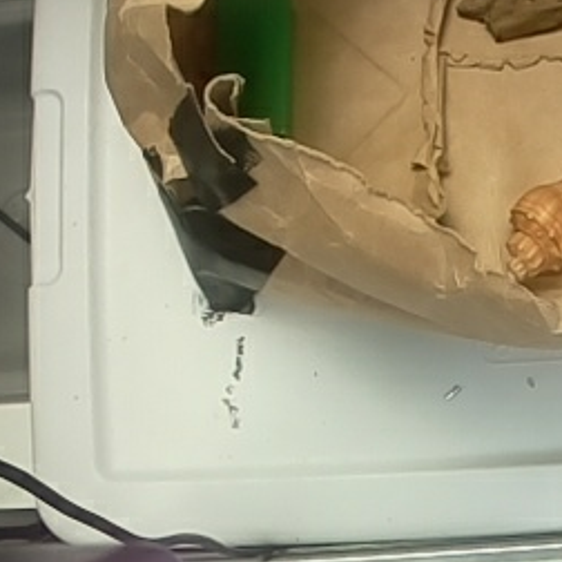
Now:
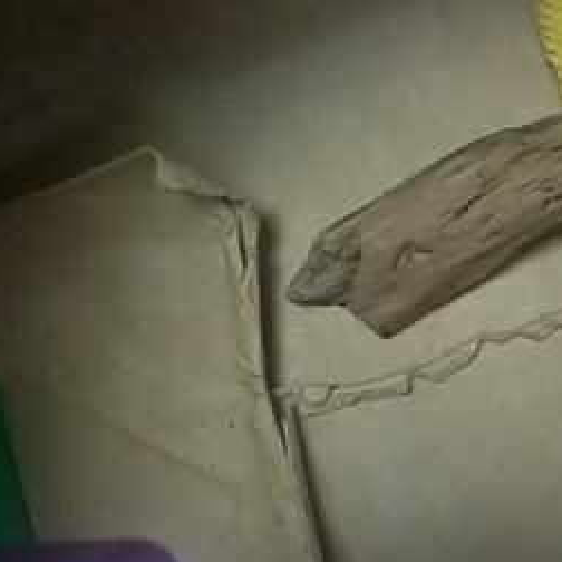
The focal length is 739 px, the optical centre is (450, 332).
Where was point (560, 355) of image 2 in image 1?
out of view
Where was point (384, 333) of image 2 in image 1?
[497, 39]
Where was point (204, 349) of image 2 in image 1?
[409, 20]
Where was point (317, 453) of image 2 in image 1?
[448, 85]
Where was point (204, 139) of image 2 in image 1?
out of view
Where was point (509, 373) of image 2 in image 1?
[550, 74]
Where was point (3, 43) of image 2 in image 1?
out of view
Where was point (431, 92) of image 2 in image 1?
out of view
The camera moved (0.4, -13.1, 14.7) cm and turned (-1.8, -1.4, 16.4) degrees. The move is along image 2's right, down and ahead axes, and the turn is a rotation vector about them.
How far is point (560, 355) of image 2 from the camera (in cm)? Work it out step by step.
Same point in image 1: out of view, so can't triangulate
Depth by eye ≈ 14.8 cm
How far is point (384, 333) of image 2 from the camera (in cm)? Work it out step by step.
Same point in image 1: (497, 39)
Lens distortion: small
Corrected for the turn = (497, 39) rotated by (1.8, 1.4, -16.4) degrees = (426, 8)
Shift in y = 8 - 333 = -325 px
Pixels from centre = 8 - 332 = -324 px
Depth = (focal length * move down - pixels from centre * move ahead) / shift = (739 * (-13.1) - (-324) * 14.7) / (-325) = (-9680.9 - (-4762.8)) / (-325) = -4918.1 / (-325) = 15.1 cm
